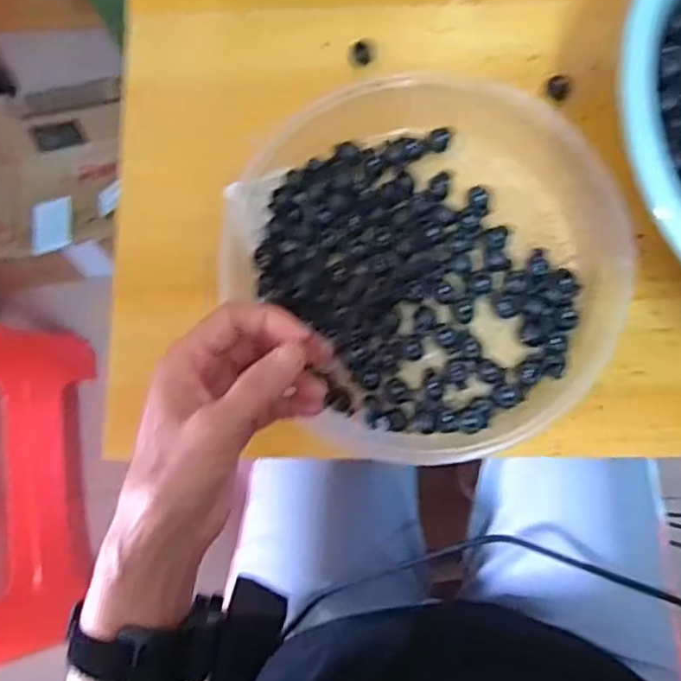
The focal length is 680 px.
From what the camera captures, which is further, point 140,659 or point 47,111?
point 47,111

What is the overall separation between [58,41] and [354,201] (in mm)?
883

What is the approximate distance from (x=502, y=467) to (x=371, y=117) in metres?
0.257

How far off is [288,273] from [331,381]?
7.1 cm

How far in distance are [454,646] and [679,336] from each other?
0.233m

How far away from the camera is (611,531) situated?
0.437 m

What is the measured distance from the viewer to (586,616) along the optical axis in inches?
17.69

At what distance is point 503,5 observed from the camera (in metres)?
0.464

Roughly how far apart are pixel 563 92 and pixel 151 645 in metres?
0.401

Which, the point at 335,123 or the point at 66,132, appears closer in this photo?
the point at 335,123

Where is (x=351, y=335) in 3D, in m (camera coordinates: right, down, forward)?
(0.007, -0.003, 0.416)

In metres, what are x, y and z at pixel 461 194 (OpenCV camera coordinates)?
(0.076, -0.092, 0.432)

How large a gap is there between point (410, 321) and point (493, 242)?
72 mm

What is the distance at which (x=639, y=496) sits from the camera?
45.0 centimetres

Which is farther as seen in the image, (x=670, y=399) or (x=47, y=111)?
(x=47, y=111)

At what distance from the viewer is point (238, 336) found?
0.338 m

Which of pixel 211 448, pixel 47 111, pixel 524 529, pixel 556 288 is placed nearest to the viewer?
pixel 211 448

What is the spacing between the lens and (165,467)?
0.295 metres

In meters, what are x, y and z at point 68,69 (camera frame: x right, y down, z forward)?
(-0.440, -0.438, 1.106)

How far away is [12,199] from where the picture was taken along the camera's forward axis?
88.3 centimetres

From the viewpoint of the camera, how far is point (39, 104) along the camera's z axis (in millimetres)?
856

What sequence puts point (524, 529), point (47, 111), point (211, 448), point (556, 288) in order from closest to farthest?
point (211, 448) < point (556, 288) < point (524, 529) < point (47, 111)

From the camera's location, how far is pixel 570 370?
0.389 meters
